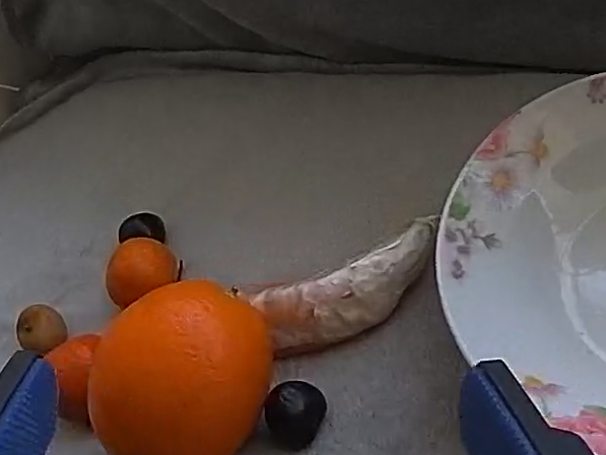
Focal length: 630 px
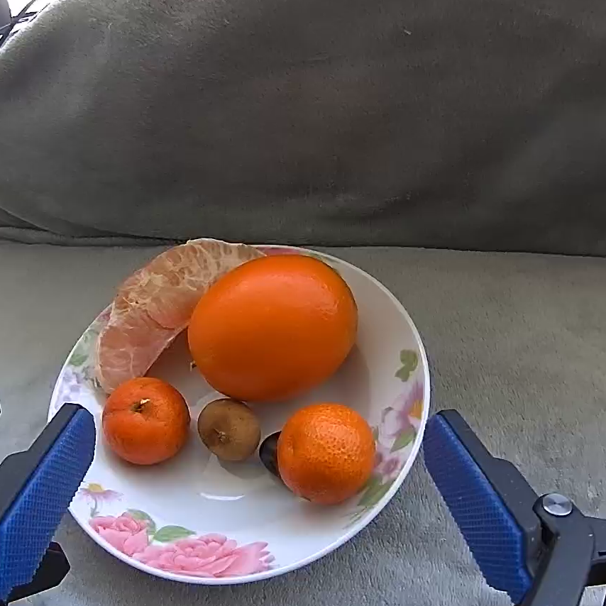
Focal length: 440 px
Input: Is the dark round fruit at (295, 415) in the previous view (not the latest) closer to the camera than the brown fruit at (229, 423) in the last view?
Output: Nope
